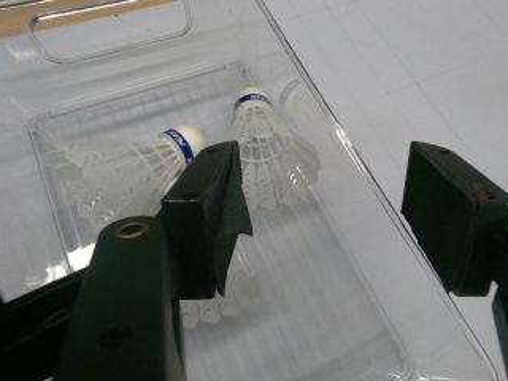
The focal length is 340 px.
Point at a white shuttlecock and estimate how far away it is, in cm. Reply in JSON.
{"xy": [280, 156], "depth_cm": 22.6}
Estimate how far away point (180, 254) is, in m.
0.080
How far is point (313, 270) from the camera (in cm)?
21.1
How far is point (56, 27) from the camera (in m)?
0.256
